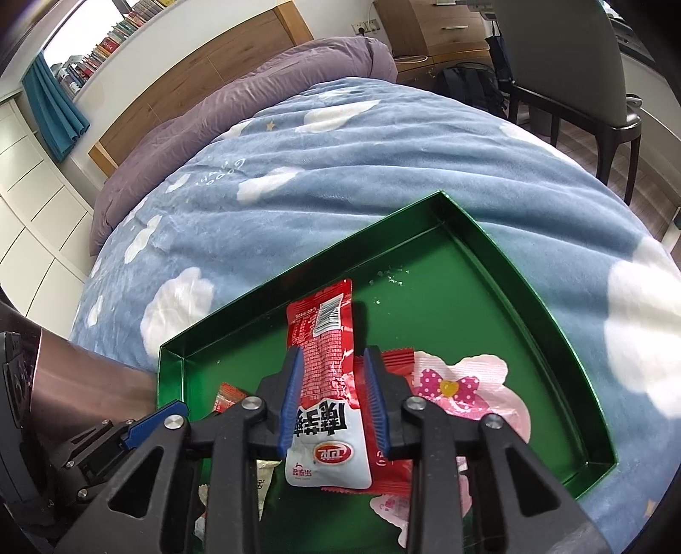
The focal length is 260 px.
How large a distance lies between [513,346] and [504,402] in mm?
42

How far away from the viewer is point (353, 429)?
0.420ft

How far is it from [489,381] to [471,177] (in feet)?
0.57

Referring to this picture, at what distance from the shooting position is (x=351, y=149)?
1.032ft

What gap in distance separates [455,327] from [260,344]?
5.98 inches

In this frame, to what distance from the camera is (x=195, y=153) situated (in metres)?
0.81

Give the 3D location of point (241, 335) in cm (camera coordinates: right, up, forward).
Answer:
(-8.2, -4.5, 22.3)

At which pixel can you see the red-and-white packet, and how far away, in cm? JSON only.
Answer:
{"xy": [324, 384], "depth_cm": 14.9}

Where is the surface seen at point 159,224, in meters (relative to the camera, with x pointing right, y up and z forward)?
(-0.402, 0.141, 0.501)

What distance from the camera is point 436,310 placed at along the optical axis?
0.540ft

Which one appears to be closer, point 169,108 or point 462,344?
point 462,344

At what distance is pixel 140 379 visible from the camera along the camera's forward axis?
20.7 cm

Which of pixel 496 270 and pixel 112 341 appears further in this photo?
pixel 112 341

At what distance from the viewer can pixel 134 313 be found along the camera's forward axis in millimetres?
339

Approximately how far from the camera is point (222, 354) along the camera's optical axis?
8.73 inches

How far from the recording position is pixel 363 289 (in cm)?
19.7

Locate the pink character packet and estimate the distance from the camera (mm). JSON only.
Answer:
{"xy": [468, 392], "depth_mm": 118}

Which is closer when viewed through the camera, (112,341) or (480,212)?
(480,212)

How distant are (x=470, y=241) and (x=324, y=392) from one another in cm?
14.1
